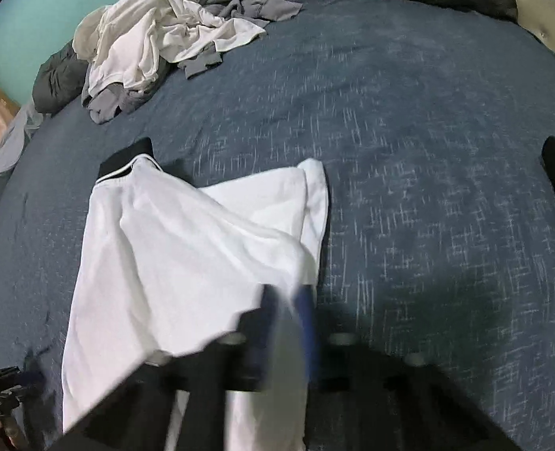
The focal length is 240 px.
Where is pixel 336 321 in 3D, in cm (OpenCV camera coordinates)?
(2.9, 4.7, 11.2)

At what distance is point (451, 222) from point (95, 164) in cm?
38.1

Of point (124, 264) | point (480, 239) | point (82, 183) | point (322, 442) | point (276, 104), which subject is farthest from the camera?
point (82, 183)

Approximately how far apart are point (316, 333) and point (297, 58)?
29.1cm

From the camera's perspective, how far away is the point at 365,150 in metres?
0.156

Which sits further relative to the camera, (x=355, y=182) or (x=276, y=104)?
(x=276, y=104)

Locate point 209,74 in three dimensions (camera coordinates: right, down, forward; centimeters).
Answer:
(-9.4, -20.6, 28.1)

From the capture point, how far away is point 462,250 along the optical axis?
0.108 meters

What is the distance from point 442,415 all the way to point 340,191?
12.8cm

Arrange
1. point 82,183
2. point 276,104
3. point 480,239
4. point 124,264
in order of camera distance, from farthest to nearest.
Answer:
point 82,183 > point 276,104 > point 124,264 > point 480,239

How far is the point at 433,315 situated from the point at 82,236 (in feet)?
0.985

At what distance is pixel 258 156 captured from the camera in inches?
6.93

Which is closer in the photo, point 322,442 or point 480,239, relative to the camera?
point 322,442

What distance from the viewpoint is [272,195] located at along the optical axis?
0.467 feet

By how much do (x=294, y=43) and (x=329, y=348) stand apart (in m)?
0.355

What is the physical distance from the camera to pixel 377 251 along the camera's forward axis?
0.404 feet

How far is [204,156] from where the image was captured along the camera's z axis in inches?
7.59

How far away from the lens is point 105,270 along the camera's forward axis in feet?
0.450

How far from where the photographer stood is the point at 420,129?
153 mm

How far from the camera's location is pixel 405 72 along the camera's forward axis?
0.192 metres

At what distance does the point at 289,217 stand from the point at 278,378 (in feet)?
0.274

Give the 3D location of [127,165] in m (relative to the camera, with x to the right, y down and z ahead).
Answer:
(-0.117, -0.048, 0.162)

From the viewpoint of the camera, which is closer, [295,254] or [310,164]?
[295,254]
